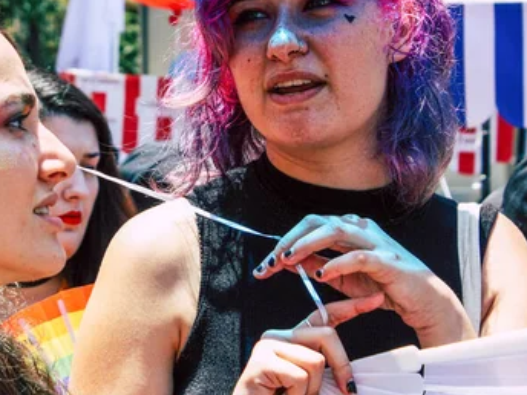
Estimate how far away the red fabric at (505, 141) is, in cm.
798.8
